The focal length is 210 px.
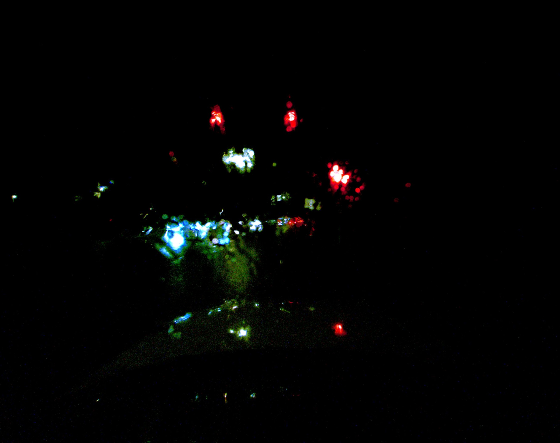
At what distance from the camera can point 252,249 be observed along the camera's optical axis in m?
10.9

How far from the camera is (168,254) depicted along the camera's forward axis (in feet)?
32.1

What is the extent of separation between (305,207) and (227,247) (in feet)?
45.4

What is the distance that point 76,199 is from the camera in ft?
83.6

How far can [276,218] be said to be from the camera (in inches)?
2790

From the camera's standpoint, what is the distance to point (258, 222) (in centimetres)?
5649

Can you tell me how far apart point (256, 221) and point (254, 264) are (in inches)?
1938

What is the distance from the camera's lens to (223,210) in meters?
19.6

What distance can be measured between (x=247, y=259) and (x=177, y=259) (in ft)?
9.37

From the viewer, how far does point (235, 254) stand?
9718 mm

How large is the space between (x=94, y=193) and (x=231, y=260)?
29.1m

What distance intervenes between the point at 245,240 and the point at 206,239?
500 cm

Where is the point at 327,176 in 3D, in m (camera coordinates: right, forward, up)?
(2.04, 9.71, 1.99)

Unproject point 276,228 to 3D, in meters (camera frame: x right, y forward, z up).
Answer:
(-2.67, 70.75, -2.74)

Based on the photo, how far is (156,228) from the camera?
35.3 meters

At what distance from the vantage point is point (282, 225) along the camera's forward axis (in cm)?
7095

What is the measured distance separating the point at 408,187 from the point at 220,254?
7819 mm

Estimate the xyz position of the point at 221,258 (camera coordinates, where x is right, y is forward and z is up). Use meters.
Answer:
(-2.63, 8.78, -1.57)
